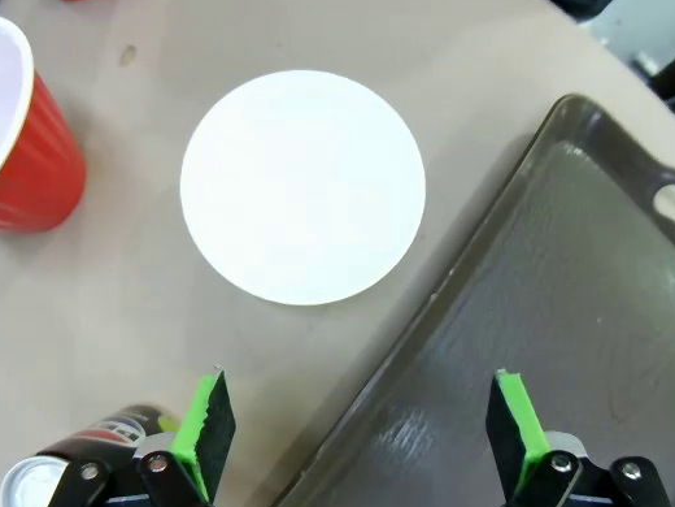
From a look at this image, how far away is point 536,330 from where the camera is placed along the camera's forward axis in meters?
0.255

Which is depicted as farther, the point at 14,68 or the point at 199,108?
the point at 199,108

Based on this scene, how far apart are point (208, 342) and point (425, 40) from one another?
22.9 cm

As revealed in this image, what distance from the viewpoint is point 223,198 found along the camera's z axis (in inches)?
8.16

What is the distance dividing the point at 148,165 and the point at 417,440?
215 millimetres

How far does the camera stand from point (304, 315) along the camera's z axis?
25.0 cm

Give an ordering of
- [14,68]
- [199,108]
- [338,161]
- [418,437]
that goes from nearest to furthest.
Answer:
[14,68], [338,161], [418,437], [199,108]

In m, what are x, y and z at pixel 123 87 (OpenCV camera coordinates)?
(-0.133, -0.102, 0.260)

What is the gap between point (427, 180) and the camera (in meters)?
0.269

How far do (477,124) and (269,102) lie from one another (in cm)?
13.6

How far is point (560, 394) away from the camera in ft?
0.823

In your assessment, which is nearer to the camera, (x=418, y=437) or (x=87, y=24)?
(x=418, y=437)

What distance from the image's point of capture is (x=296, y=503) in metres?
0.223

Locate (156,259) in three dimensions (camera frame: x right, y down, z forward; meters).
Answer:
(-0.100, 0.003, 0.247)

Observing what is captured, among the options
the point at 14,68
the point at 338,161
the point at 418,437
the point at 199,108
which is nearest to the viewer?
the point at 14,68

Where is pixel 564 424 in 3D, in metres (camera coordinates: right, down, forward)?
(0.136, 0.103, 0.248)

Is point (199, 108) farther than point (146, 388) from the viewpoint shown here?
Yes

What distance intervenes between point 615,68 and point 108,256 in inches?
14.89

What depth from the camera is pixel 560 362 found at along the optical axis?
254 millimetres

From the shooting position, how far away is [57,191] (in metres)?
0.210

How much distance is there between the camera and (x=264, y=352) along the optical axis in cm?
24.5

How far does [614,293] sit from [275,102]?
23.3 centimetres

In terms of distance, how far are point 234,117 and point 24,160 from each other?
3.87 inches
